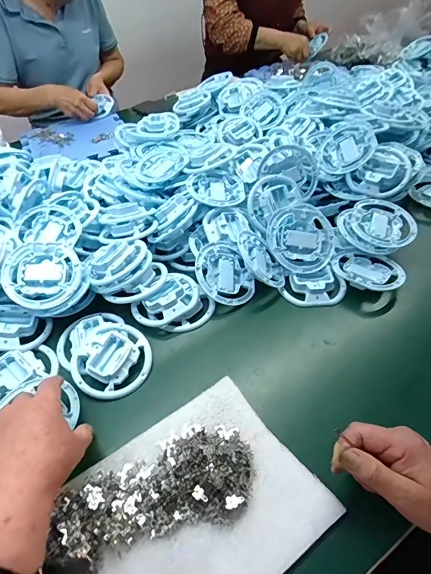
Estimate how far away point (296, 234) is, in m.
0.581
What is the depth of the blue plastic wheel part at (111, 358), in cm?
49.3
